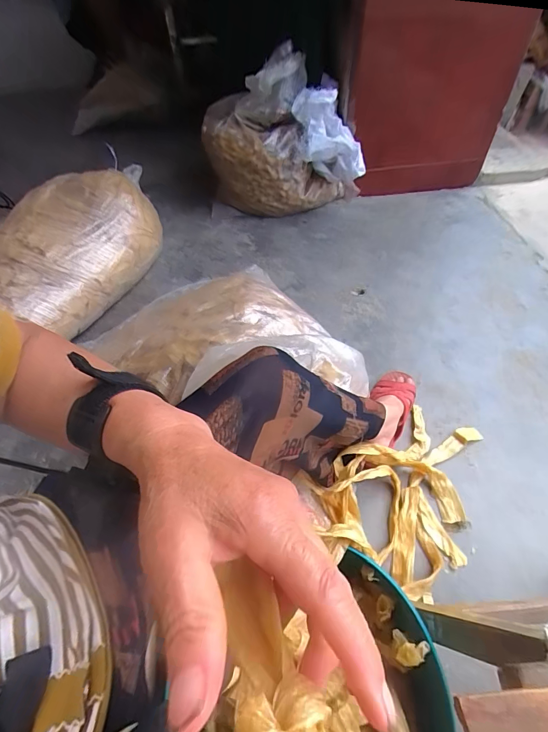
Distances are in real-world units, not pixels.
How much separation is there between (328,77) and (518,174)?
0.863 metres

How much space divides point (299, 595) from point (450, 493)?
638 millimetres

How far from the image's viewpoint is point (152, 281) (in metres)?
1.116

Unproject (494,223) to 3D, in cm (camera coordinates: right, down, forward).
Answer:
(74.6, -48.2, 124.1)

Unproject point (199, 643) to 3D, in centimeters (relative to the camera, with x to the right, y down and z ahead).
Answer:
(-2.6, 9.6, 12.7)

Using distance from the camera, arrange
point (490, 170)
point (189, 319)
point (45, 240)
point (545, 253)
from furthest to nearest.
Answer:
1. point (490, 170)
2. point (545, 253)
3. point (45, 240)
4. point (189, 319)

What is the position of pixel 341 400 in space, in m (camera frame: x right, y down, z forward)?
(0.105, 0.053, 0.567)

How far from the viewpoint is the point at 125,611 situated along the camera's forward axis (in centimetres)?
31.2

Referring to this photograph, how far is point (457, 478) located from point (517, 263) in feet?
2.577

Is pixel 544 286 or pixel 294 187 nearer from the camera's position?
pixel 544 286

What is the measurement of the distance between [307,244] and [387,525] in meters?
0.885

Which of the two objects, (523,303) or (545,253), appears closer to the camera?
(523,303)

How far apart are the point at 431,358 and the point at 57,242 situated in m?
0.967

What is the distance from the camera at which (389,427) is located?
693mm

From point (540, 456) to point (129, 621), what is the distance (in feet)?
2.527

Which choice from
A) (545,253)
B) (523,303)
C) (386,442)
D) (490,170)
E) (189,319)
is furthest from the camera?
(490,170)

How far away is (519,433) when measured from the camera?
2.489 feet

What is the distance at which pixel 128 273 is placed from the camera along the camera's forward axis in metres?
1.020

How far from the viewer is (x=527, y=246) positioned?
1.176 m

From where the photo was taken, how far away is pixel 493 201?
4.502ft

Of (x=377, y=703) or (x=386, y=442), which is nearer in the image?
(x=377, y=703)

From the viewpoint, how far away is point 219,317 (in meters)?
0.803

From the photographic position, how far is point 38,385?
0.260 meters
